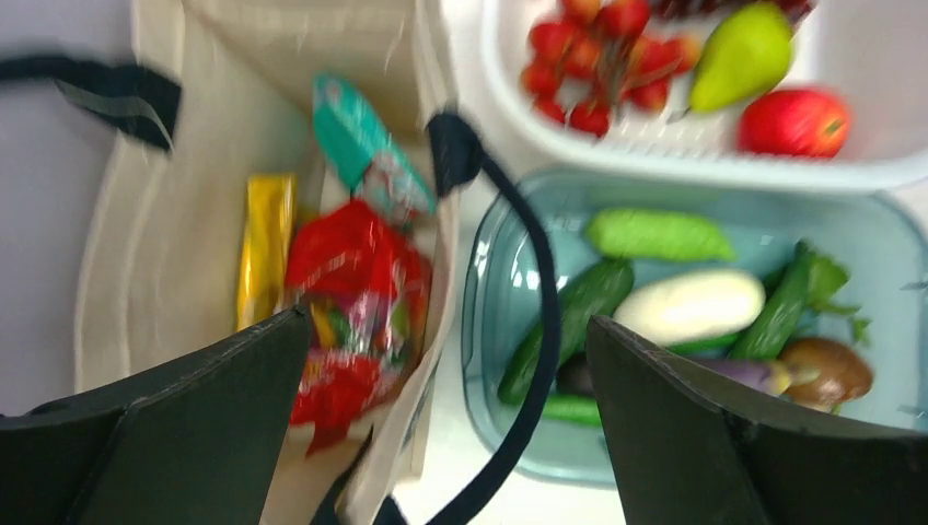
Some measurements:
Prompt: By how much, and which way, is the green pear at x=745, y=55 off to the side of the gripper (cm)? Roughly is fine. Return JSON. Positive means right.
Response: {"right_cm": 24}

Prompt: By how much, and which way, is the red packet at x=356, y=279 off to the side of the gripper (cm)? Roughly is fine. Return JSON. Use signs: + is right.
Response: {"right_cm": -7}

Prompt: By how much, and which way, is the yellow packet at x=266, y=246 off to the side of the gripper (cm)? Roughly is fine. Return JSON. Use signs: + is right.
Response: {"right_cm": -13}

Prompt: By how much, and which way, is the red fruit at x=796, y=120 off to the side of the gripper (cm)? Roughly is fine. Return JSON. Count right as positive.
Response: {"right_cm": 28}

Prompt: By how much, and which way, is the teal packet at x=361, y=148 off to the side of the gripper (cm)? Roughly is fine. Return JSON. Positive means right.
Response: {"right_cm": -7}

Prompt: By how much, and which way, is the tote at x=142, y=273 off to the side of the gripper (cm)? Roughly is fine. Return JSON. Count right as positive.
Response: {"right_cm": -16}

